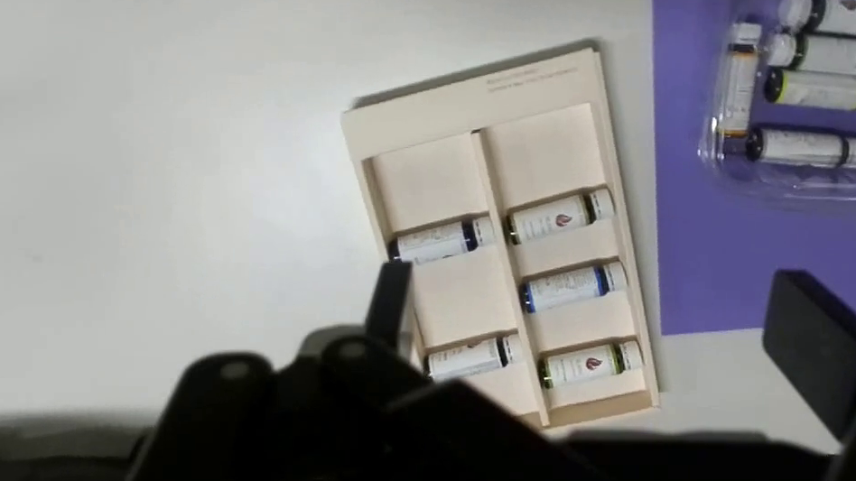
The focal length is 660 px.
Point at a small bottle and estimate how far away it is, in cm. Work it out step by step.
Position in the image: (568, 287)
Edge pixels: (522, 298), (624, 274)
Size in the image = sqrt((624 - 522)^2 + (298 - 274)^2) = 105 px
True size: about 8.0 cm
Distance from the camera = focal length * true size / size in the image = 660 * 8.0 / 105 = 50.3 cm
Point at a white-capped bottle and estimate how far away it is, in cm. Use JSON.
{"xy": [780, 147], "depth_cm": 46.8}
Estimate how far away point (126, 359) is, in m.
0.553
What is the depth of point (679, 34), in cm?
47.4
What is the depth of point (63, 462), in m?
0.560
